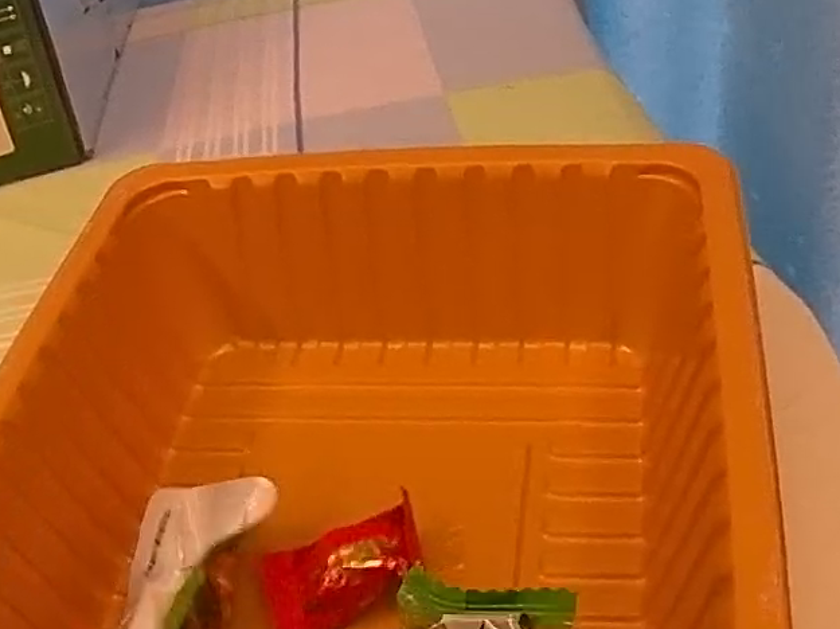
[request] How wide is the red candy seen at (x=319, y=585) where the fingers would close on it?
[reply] Probably around 2.4 cm.
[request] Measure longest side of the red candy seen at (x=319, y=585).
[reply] Probably 4.6 cm.
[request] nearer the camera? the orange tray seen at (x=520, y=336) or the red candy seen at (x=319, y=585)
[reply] It looks like the red candy is nearer.
